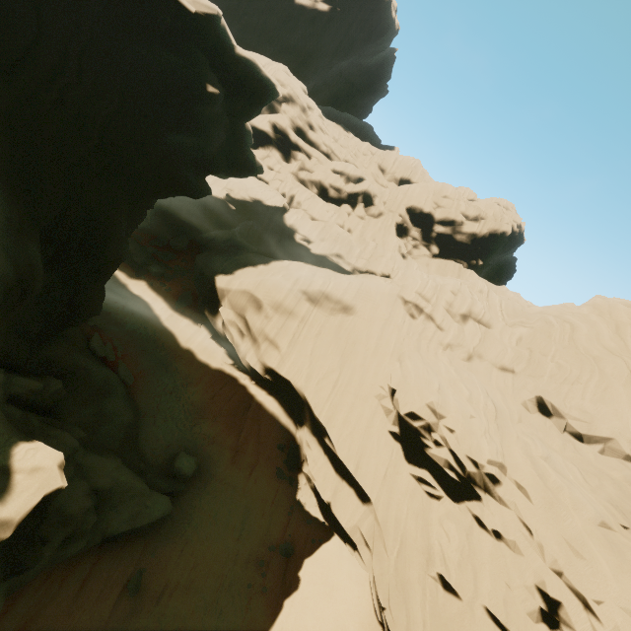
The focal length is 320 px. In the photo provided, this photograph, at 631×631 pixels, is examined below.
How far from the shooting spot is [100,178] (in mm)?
12586

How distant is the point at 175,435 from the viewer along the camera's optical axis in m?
18.8

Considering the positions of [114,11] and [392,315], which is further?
[392,315]

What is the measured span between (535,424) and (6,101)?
2925 centimetres

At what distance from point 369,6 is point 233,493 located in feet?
238

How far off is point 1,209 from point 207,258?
20.8 m

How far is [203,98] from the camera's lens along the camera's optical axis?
1252 centimetres

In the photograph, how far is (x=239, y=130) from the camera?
16797mm

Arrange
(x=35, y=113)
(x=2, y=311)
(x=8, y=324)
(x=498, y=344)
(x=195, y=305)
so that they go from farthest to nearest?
1. (x=195, y=305)
2. (x=498, y=344)
3. (x=8, y=324)
4. (x=35, y=113)
5. (x=2, y=311)

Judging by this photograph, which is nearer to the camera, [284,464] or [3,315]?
[3,315]

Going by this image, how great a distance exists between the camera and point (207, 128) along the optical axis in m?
13.5

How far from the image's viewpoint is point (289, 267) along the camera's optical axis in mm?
29047

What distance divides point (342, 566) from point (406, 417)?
334 inches

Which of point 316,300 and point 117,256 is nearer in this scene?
point 117,256

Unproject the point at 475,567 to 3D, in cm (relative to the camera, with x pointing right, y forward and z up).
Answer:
(754, 1484, -1185)

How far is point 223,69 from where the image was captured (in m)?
13.9

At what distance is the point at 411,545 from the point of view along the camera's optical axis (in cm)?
1617

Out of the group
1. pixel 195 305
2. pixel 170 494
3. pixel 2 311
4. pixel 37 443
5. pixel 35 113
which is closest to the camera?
pixel 37 443

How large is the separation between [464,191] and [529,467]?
1400 inches

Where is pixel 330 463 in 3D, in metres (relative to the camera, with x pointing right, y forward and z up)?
(0.97, 20.12, -9.47)

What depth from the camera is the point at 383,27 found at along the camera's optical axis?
57.1 meters

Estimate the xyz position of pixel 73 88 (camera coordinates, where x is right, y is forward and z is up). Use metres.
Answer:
(-8.52, 11.10, 8.00)

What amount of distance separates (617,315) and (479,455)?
59.4 ft
